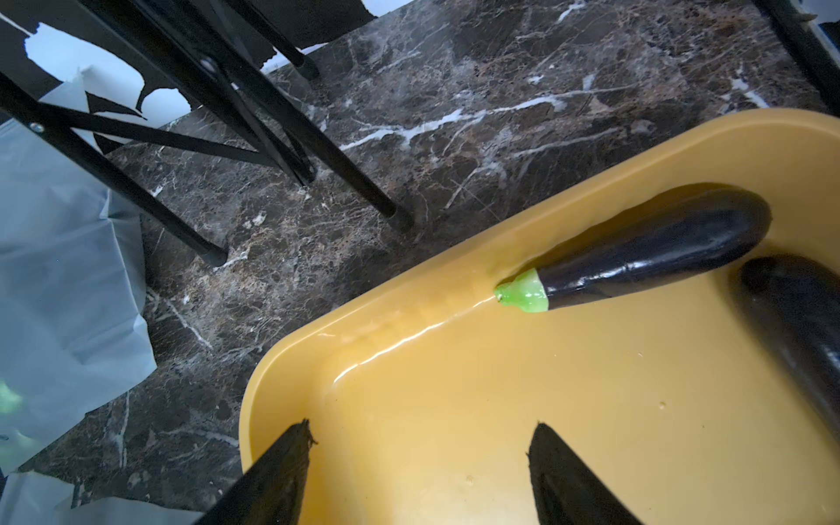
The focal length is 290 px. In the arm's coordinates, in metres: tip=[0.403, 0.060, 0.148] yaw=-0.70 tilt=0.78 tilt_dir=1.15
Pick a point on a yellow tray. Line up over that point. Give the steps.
Yellow tray: pixel (455, 409)
Spot straight below the gripper: (463, 394)
Error right in the image ≈ -0.006 m
Error up in the image ≈ -0.009 m
Image right, in the arm's axes = (cos(yaw), sin(yaw)) = (cos(-0.70), sin(-0.70)) = (0.765, -0.644)
Image up, in the arm's axes = (-sin(yaw), cos(yaw)) = (0.644, 0.765)
Move = error right × image right + error up × image up = -0.006 × (0.765, -0.644) + (-0.009) × (0.644, 0.765) = (-0.010, -0.003) m
New position = tip + move = (0.403, 0.060) + (-0.010, -0.003) = (0.393, 0.057) m
Length of the move = √((-0.010)² + (-0.003)²) = 0.010 m
Lined up before moving (within 0.02 m)? 0.010 < 0.02, so yes
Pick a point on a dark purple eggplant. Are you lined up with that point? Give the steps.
Dark purple eggplant: pixel (645, 251)
Spot straight below the gripper: (463, 394)
Error right in the image ≈ 0.116 m
Error up in the image ≈ 0.083 m
Image right, in the arm's axes = (cos(yaw), sin(yaw)) = (cos(-0.70), sin(-0.70)) = (0.765, -0.644)
Image up, in the arm's axes = (-sin(yaw), cos(yaw)) = (0.644, 0.765)
Move = error right × image right + error up × image up = 0.116 × (0.765, -0.644) + 0.083 × (0.644, 0.765) = (0.142, -0.011) m
New position = tip + move = (0.403, 0.060) + (0.142, -0.011) = (0.545, 0.049) m
Length of the move = √(0.142² + (-0.011)²) = 0.142 m
Lined up (within 0.02 m)? 0.142 ≥ 0.02, so no
